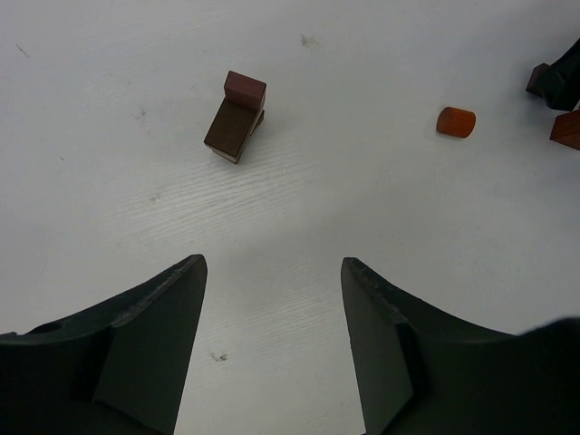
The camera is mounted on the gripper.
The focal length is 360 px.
Query: Sliding the camera sideways to centre the round block near (456, 122), which way should it move, left or right?
Result: right
Query: If someone behind the camera can't find the reddish top block near (245, 91), should I say check to the right or left of the round block near (456, 122)?
Result: left
